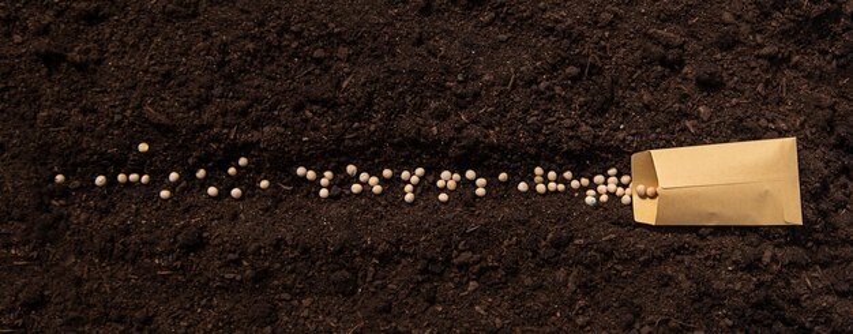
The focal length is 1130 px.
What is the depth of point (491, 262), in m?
0.843
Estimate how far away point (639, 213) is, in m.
0.855
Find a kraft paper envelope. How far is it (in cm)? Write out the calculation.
Position in the image: (720, 184)
Endpoints: (631, 187), (799, 181)
Size in pixels = √((799 − 631)² + (187 − 181)²) = 168 px
Actual size ≈ 12.5 cm
Depth = focal length × actual size ÷ size in pixels = 1130 × 12.5 ÷ 168 = 84.1 cm
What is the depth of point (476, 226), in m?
0.846
